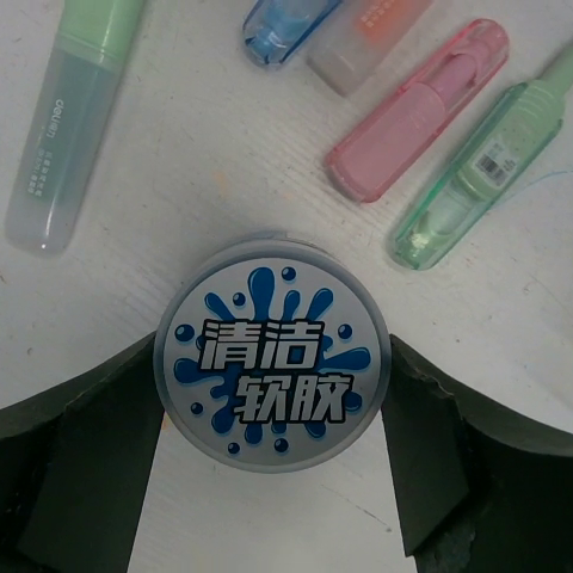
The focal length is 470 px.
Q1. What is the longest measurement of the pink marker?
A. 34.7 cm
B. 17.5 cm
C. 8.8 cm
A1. C

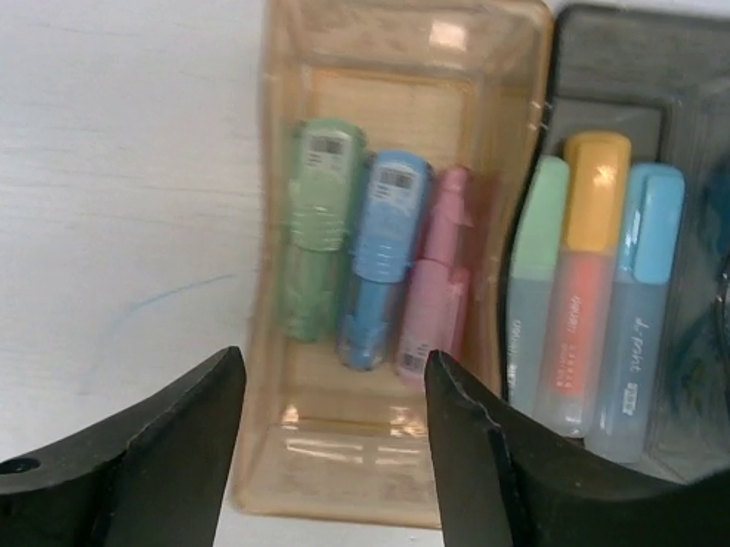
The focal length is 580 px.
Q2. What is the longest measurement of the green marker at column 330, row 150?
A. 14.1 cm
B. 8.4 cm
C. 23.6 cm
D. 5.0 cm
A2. B

